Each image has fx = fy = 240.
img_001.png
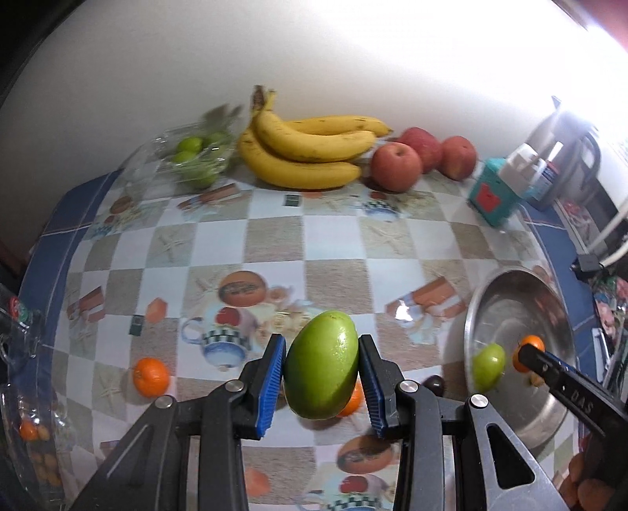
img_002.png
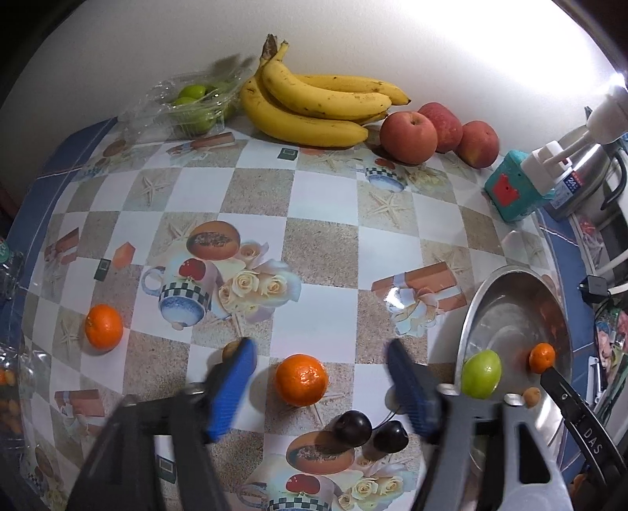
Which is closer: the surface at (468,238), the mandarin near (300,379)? the mandarin near (300,379)
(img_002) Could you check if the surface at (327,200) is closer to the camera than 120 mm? no
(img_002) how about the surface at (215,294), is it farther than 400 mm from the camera no
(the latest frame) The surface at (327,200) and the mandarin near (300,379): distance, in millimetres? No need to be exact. 164 mm
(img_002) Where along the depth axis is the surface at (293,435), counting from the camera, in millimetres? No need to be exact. 153 mm
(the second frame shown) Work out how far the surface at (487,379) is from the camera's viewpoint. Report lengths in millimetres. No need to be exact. 149 mm
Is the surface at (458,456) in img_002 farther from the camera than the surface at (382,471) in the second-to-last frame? no
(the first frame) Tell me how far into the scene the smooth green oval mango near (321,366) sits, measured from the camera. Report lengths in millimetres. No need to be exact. 94 mm
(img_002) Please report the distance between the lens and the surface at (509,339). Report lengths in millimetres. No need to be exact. 199 mm
